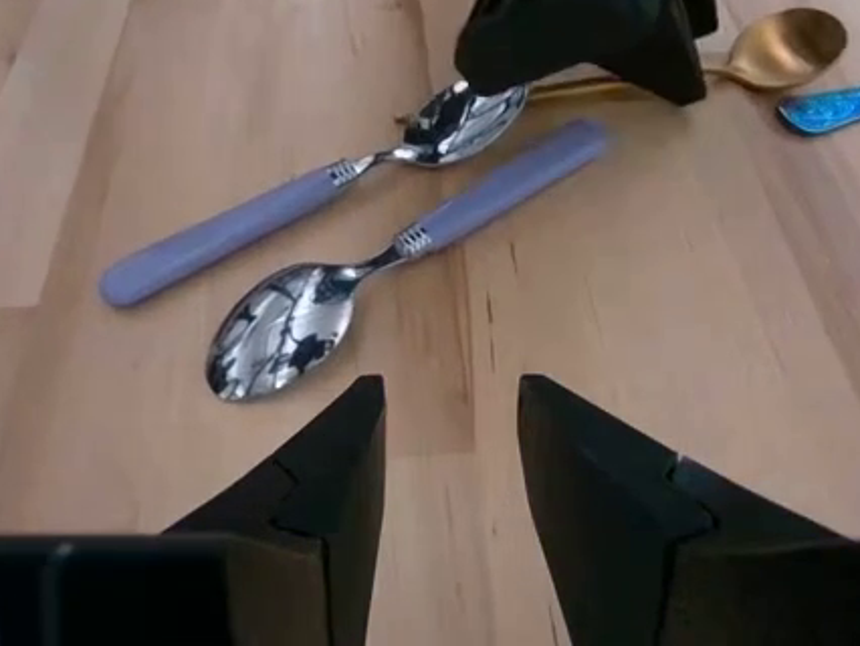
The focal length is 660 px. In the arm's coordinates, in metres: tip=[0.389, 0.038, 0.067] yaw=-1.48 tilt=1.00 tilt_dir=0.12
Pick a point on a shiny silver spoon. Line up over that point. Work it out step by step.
Shiny silver spoon: at (285, 330)
Going straight down, the gripper lands at: (452, 533)
Gap right in the picture ≈ -0.049 m
Gap up in the picture ≈ 0.060 m
Picture right, in the arm's axes = (cos(yaw), sin(yaw)) = (cos(-1.48), sin(-1.48)) = (0.091, -0.996)
Picture up, in the arm's axes = (-sin(yaw), cos(yaw)) = (0.996, 0.091)
Move = gap right × picture right + gap up × picture up = -0.049 × (0.091, -0.996) + 0.060 × (0.996, 0.091) = (0.055, 0.054) m
New position = tip + move = (0.389, 0.038) + (0.055, 0.054) = (0.444, 0.092) m
Length of the move = √(0.055² + 0.054²) = 0.077 m
Already lined up (within 0.02 m)? 0.077 ≥ 0.02, so no
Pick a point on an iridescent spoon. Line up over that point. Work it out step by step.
Iridescent spoon: at (818, 112)
Going straight down, the gripper lands at: (452, 533)
Gap right in the picture ≈ 0.147 m
Gap up in the picture ≈ 0.152 m
Picture right, in the arm's axes = (cos(yaw), sin(yaw)) = (cos(-1.48), sin(-1.48)) = (0.091, -0.996)
Picture up, in the arm's axes = (-sin(yaw), cos(yaw)) = (0.996, 0.091)
Move = gap right × picture right + gap up × picture up = 0.147 × (0.091, -0.996) + 0.152 × (0.996, 0.091) = (0.165, -0.133) m
New position = tip + move = (0.389, 0.038) + (0.165, -0.133) = (0.554, -0.095) m
Length of the move = √(0.165² + (-0.133)²) = 0.212 m
Already lined up (within 0.02 m)? 0.212 ≥ 0.02, so no
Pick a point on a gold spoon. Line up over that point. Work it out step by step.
Gold spoon: at (792, 43)
Going straight down, the gripper lands at: (452, 533)
Gap right in the picture ≈ 0.142 m
Gap up in the picture ≈ 0.180 m
Picture right, in the arm's axes = (cos(yaw), sin(yaw)) = (cos(-1.48), sin(-1.48)) = (0.091, -0.996)
Picture up, in the arm's axes = (-sin(yaw), cos(yaw)) = (0.996, 0.091)
Move = gap right × picture right + gap up × picture up = 0.142 × (0.091, -0.996) + 0.180 × (0.996, 0.091) = (0.192, -0.125) m
New position = tip + move = (0.389, 0.038) + (0.192, -0.125) = (0.581, -0.087) m
Length of the move = √(0.192² + (-0.125)²) = 0.229 m
Already lined up (within 0.02 m)? 0.229 ≥ 0.02, so no
